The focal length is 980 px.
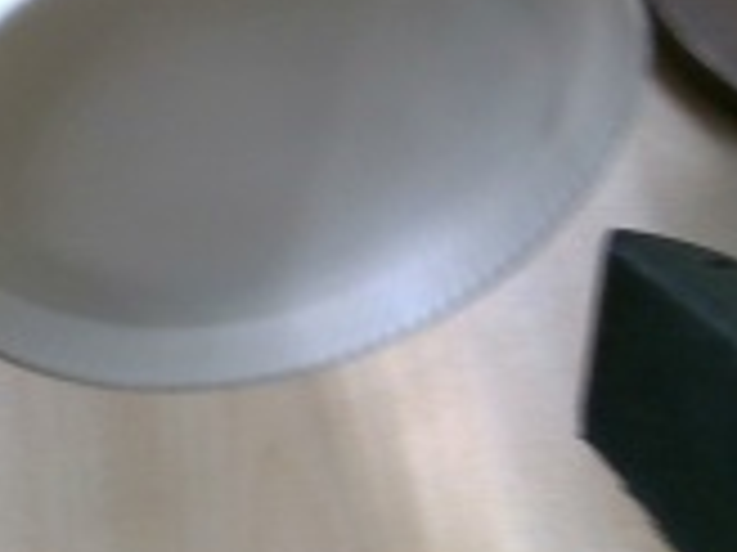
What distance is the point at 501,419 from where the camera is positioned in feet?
0.632

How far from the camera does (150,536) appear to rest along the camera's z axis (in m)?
0.187

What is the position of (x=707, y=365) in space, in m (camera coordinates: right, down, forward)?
(0.027, 0.007, 0.089)

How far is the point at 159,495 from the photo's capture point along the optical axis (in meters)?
0.188

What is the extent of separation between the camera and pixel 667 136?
206 mm

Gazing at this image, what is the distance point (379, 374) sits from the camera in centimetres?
19.4

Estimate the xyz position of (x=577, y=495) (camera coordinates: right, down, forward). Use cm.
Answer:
(3.6, 3.9, 19.0)

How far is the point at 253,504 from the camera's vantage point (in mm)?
188

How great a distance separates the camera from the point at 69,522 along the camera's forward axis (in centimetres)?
18.7

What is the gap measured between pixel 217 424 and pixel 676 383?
11.5cm

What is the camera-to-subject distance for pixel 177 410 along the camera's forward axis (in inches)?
7.56

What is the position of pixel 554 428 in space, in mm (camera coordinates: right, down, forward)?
(33, 28, 192)

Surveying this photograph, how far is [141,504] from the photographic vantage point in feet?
0.616
